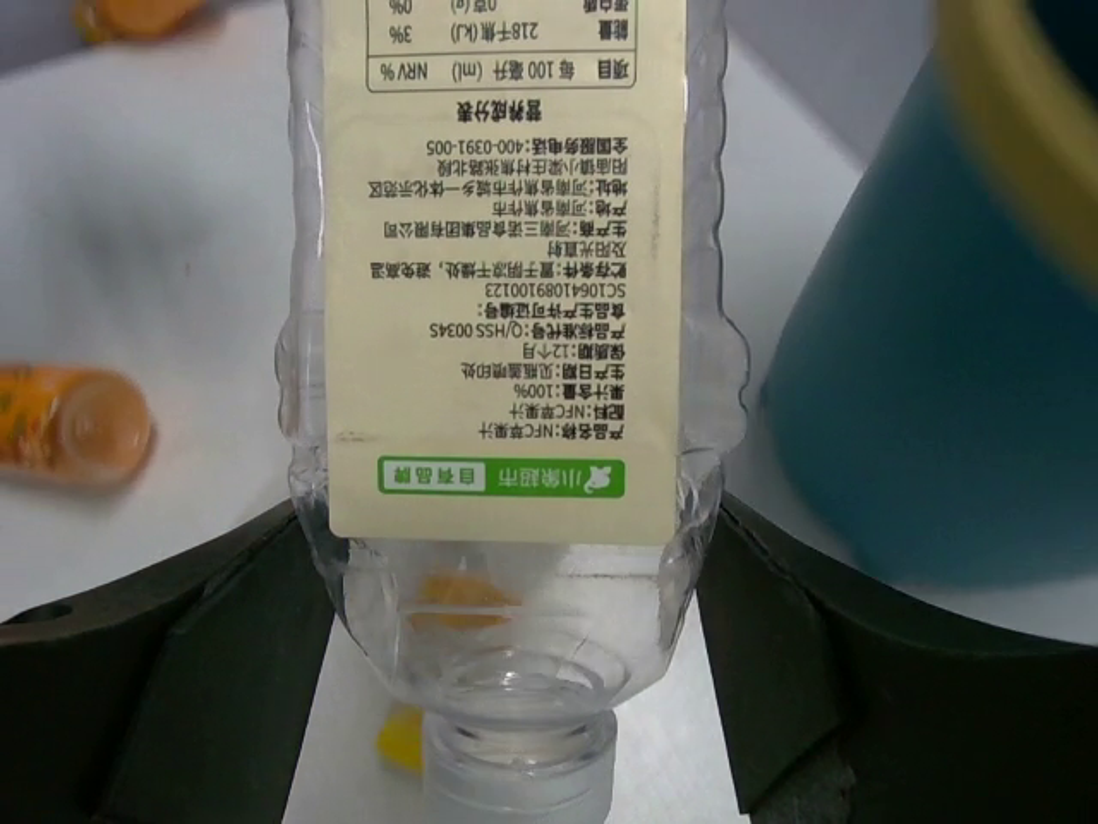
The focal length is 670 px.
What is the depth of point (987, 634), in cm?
7.0
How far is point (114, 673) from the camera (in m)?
0.068
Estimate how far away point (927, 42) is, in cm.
44.6
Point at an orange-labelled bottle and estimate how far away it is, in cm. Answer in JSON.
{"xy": [74, 421], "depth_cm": 34.3}
